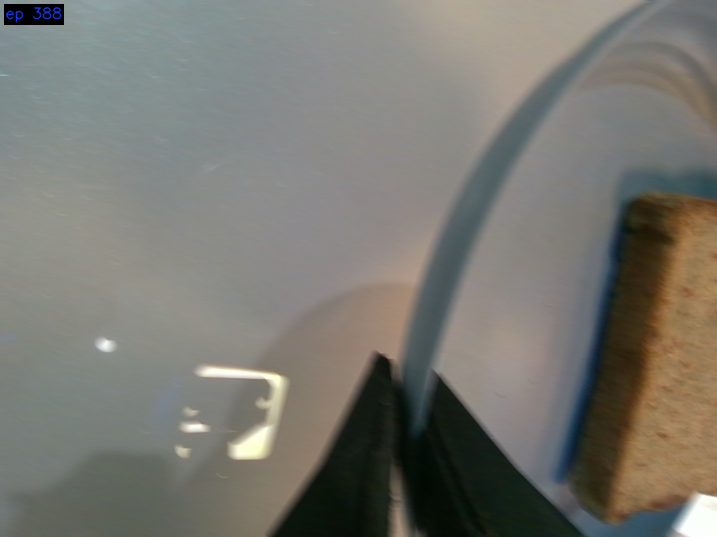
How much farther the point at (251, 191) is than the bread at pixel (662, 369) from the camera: 10.0 centimeters.
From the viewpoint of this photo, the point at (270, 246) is 24.6 centimeters away.
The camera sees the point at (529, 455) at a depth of 14.2 centimeters.
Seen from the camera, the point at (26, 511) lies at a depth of 19.5 centimeters.
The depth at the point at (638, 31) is 10.8 centimeters.
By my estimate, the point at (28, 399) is 19.3 centimeters from the camera.
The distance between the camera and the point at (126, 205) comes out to 20.8 centimeters.
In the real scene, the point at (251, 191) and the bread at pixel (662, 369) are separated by 19.5 centimeters, point to point.
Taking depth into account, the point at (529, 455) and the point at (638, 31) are 12.3 centimeters apart.
